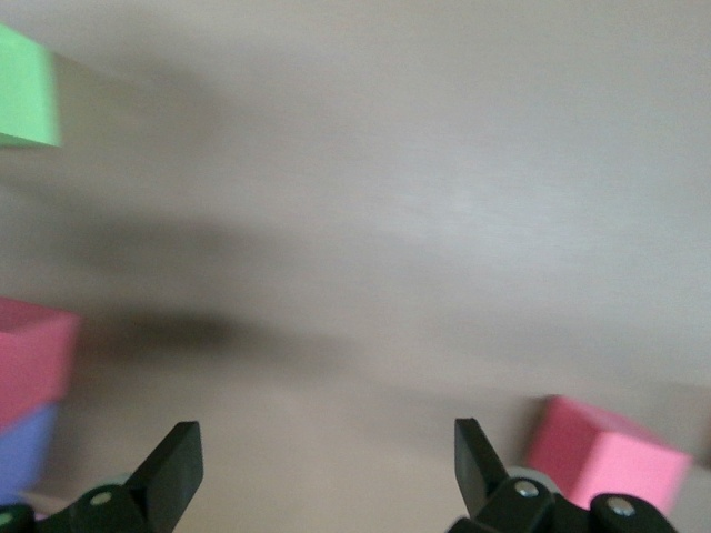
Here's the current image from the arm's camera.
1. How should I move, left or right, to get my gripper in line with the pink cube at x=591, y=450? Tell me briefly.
It's right for the pink cube at x=591, y=450.
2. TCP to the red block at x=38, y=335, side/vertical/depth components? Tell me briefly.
0.181 metres to the left, 0.008 metres up and 0.096 metres forward, gripper frame.
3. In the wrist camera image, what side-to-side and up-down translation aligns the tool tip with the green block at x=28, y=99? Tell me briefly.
Go 0.189 metres to the left and 0.151 metres up.
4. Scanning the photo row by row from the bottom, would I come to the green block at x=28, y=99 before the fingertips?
No.
